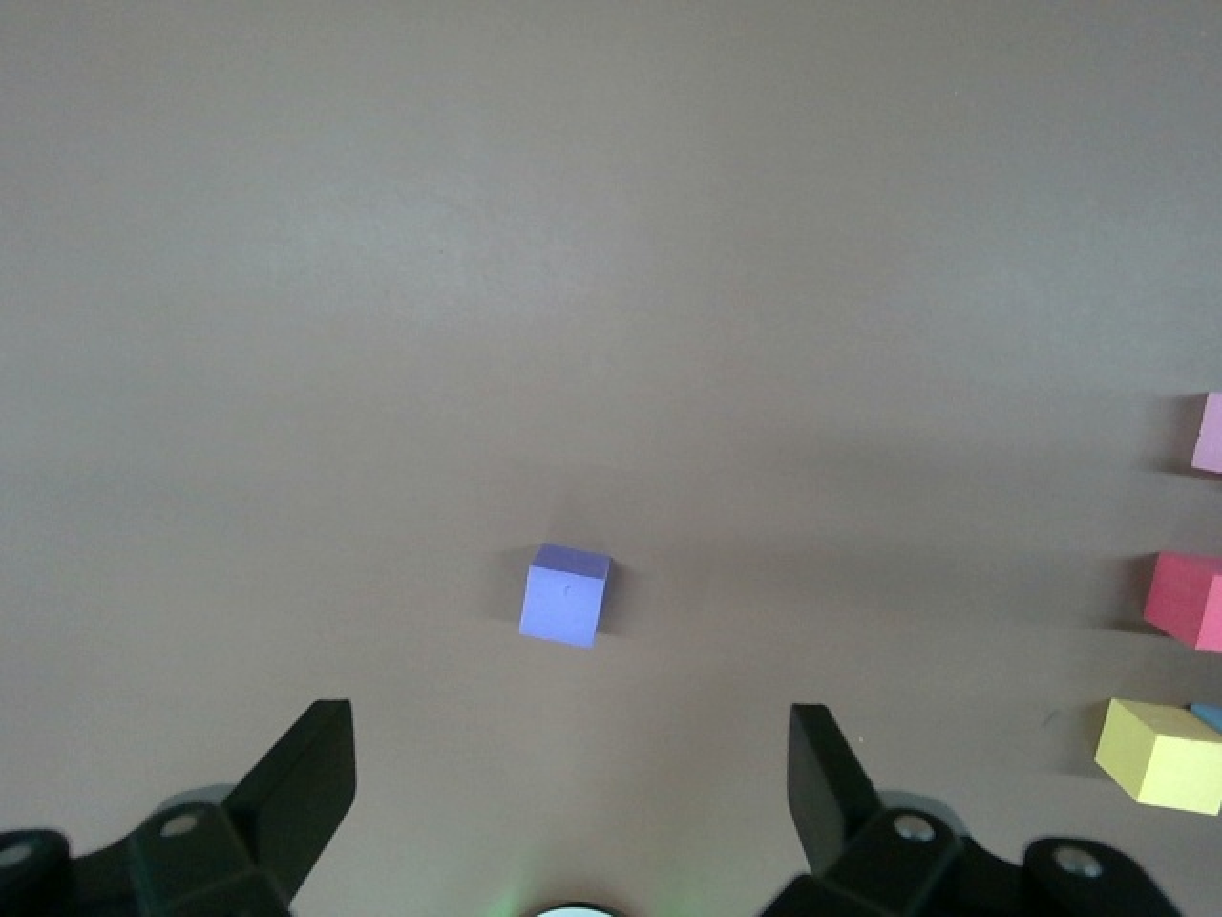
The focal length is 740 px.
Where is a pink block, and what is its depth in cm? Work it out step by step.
Location: (1186, 593)
Edges: (1182, 554), (1182, 640)
Size in pixels = 640 - 554 = 86 px
Physical size ~ 6.7 cm
Depth = focal length * physical size / size in pixels = 740 * 6.7 / 86 = 57.7 cm
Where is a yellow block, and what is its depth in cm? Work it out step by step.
Location: (1159, 753)
Edges: (1154, 805), (1171, 707)
Size in pixels = sqrt((1171 - 1154)**2 + (805 - 707)**2) = 99 px
Physical size ~ 8.4 cm
Depth = focal length * physical size / size in pixels = 740 * 8.4 / 99 = 62.8 cm
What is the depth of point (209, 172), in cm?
60.6
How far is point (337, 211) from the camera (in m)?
0.60
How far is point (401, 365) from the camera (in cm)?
62.3
